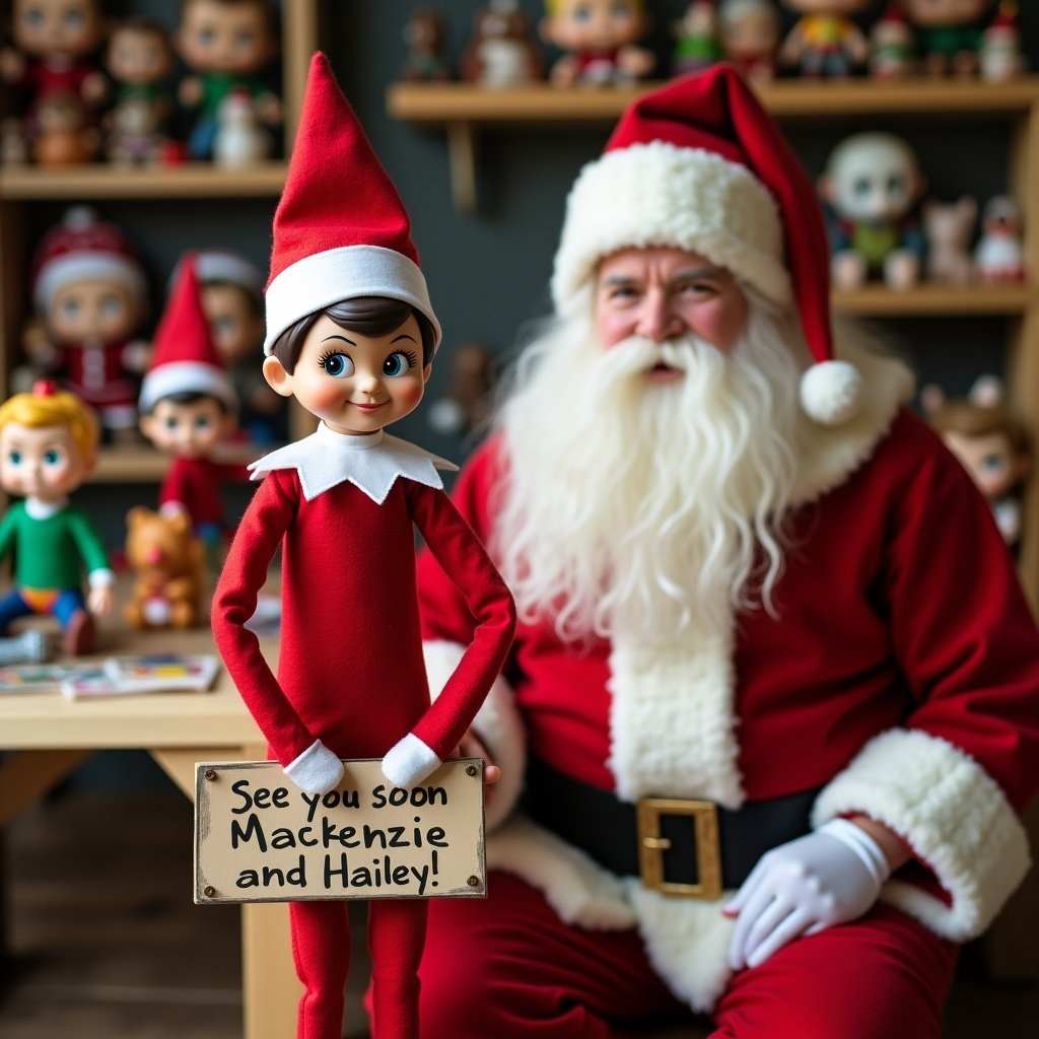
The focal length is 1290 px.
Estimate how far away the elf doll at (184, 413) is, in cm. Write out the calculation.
Endpoints: (180, 260), (217, 571)
Actual size ~ 37.5 cm
Size in pixels = sqrt((217 - 180)**2 + (571 - 260)**2) = 313 px
Depth = focal length * actual size / size in pixels = 1290 * 37.5 / 313 = 154.6 cm
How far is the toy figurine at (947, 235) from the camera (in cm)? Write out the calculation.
Endpoints: (950, 202), (950, 284)
Actual size ~ 13.4 cm
Size in pixels = 284 - 202 = 82 px
Depth = focal length * actual size / size in pixels = 1290 * 13.4 / 82 = 210.8 cm
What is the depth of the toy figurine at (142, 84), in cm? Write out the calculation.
Endpoints: (139, 20), (137, 166)
Actual size ~ 24.6 cm
Size in pixels = sqrt((139 - 137)**2 + (166 - 20)**2) = 146 px
Depth = focal length * actual size / size in pixels = 1290 * 24.6 / 146 = 217.4 cm
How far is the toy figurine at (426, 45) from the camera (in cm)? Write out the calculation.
Endpoints: (426, 9), (426, 82)
Actual size ~ 11.9 cm
Size in pixels = 82 - 9 = 73 px
Depth = focal length * actual size / size in pixels = 1290 * 11.9 / 73 = 210.3 cm
